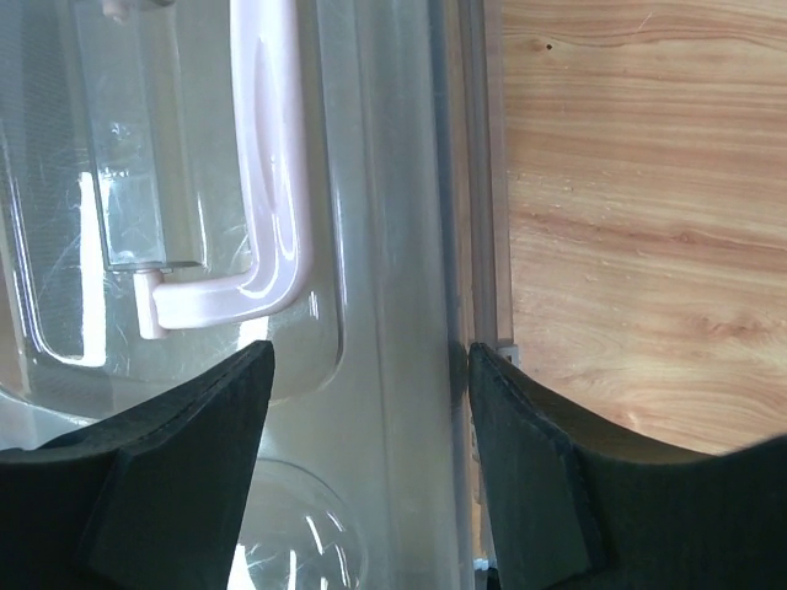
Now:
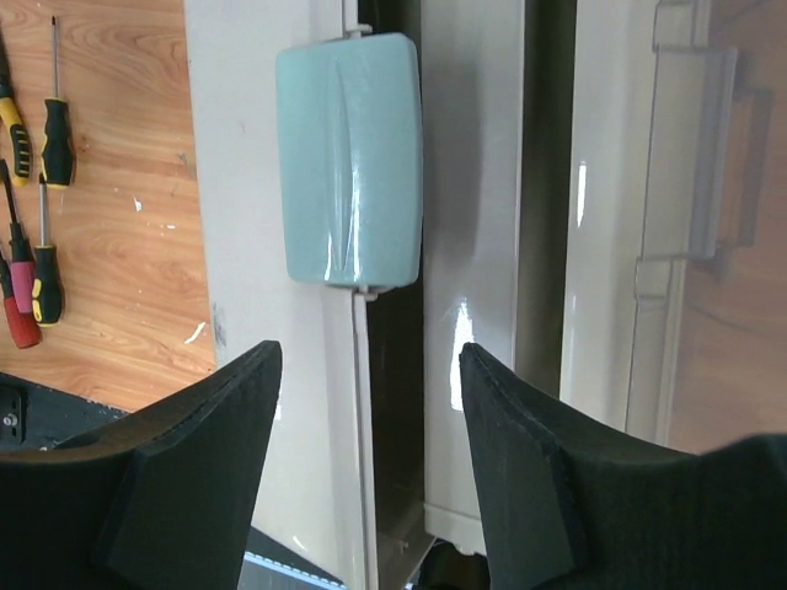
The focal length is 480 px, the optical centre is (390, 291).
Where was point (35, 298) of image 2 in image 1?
out of view
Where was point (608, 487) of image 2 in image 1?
on the gripper
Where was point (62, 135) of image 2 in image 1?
out of view
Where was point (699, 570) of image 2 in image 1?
on the gripper
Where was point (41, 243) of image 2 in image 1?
out of view
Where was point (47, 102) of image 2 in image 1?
out of view
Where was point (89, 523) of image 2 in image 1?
on the gripper
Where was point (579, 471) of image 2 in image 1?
on the gripper
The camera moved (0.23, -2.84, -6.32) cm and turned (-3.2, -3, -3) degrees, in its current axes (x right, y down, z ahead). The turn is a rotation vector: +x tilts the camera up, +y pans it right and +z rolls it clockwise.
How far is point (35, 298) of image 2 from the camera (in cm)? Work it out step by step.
In image 1: out of view, so can't triangulate
Depth ≈ 48.8 cm
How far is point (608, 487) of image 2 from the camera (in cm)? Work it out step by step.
In image 1: it moves with the camera, so can't triangulate
Depth ≈ 5.1 cm
